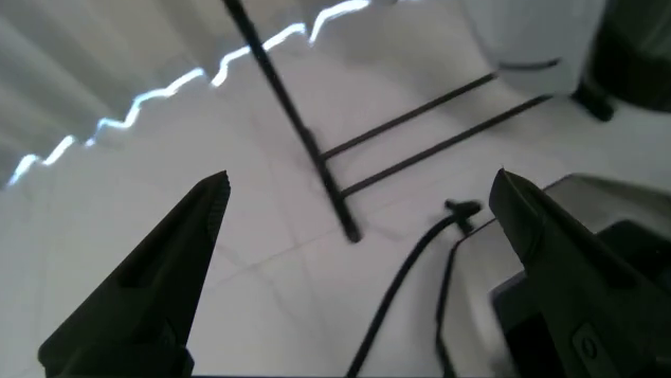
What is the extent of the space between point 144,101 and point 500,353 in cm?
147.8

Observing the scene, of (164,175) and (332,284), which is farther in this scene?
(164,175)

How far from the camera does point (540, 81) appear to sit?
28.82 inches

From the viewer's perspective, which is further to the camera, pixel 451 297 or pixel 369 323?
pixel 369 323

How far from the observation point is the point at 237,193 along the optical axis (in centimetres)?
107.0

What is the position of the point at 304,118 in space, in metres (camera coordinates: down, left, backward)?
(-0.235, 0.104, -1.153)

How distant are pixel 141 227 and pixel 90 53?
647mm

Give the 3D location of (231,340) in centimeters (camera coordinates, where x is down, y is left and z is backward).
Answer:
(37.6, 25.9, -85.4)

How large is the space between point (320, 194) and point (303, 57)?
59.5 centimetres

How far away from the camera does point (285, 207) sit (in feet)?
3.31

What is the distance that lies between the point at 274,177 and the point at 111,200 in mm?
595

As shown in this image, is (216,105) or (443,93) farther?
(216,105)

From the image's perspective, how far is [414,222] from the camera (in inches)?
35.31

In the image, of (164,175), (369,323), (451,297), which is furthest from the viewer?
(164,175)

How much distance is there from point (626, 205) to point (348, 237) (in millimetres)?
557

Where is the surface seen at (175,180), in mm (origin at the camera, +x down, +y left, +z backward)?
(-28, 538, -1155)

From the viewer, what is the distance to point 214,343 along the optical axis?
859mm

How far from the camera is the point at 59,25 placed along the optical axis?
1.09 meters

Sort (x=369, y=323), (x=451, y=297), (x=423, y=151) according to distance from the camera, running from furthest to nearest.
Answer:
(x=423, y=151)
(x=369, y=323)
(x=451, y=297)

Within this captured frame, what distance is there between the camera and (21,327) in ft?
3.30

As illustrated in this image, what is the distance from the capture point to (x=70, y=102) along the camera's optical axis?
49.05 inches

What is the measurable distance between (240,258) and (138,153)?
640mm

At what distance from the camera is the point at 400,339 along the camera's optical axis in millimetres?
773
